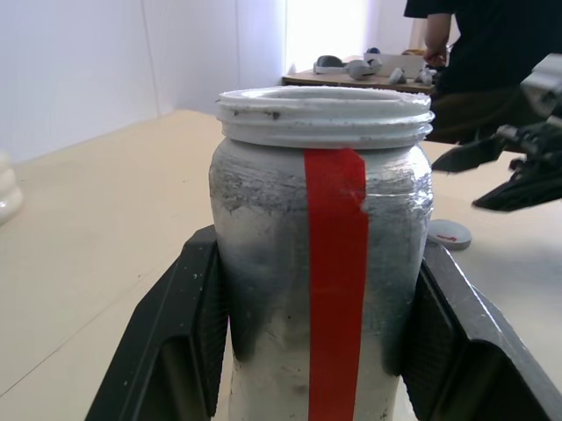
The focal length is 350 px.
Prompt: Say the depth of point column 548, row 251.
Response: 31.7 cm

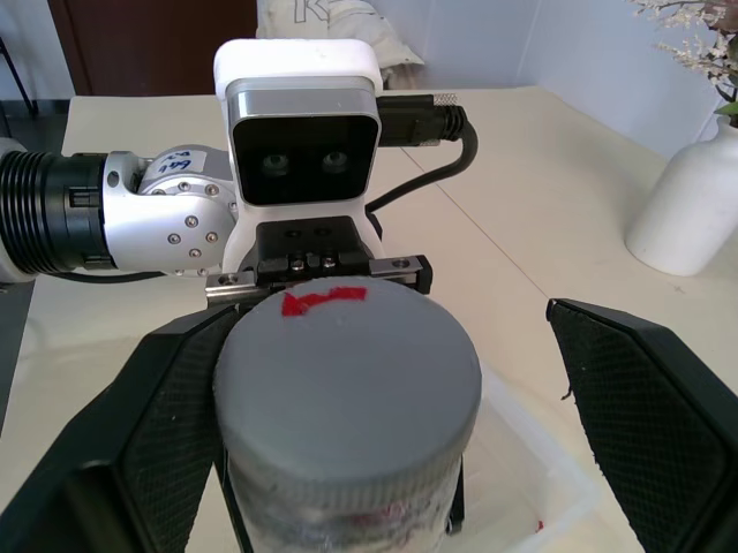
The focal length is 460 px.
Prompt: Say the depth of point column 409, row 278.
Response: 14.7 cm

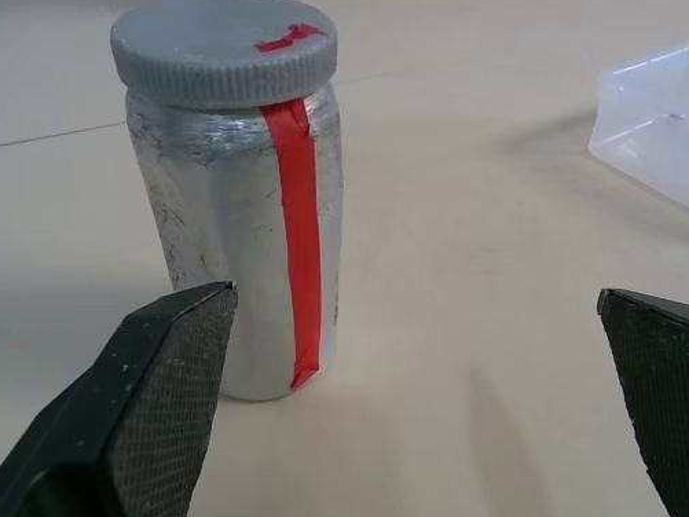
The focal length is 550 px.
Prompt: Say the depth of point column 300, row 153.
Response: 11.2 cm

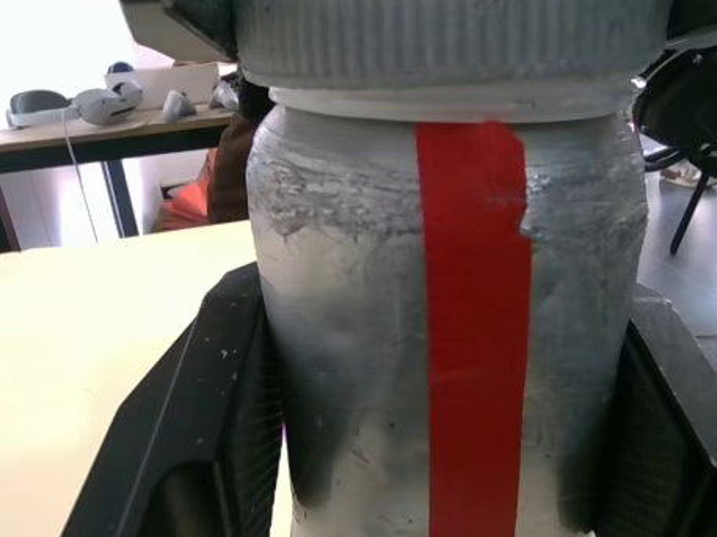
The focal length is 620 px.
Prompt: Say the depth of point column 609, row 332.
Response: 6.5 cm

